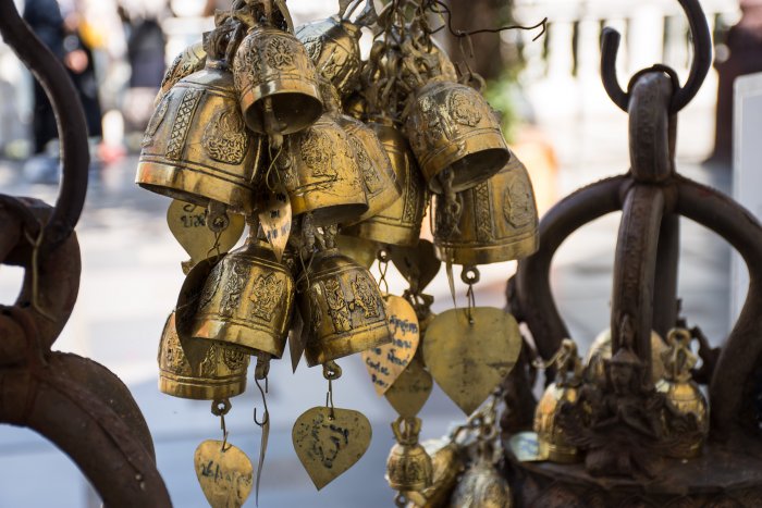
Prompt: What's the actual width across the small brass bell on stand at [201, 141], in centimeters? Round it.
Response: Close to 6 cm.

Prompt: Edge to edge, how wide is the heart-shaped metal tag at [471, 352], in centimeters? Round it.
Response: The heart-shaped metal tag at [471, 352]: about 6 cm.

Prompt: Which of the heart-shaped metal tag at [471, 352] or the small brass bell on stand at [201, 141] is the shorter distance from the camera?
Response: The small brass bell on stand is closer to the camera.

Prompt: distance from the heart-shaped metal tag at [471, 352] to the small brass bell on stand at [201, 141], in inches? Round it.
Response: Around 11 in.

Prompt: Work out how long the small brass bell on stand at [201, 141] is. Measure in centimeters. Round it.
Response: 8 cm end to end.

